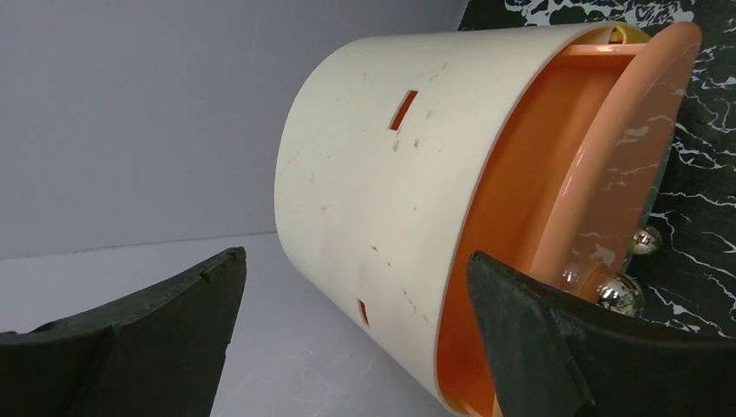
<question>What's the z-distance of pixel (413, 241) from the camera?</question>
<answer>163 mm</answer>
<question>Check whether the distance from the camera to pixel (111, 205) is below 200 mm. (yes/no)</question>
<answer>No</answer>
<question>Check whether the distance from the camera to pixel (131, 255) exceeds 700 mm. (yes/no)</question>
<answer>No</answer>
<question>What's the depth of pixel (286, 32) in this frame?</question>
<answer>340 mm</answer>
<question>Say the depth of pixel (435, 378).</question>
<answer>171 mm</answer>
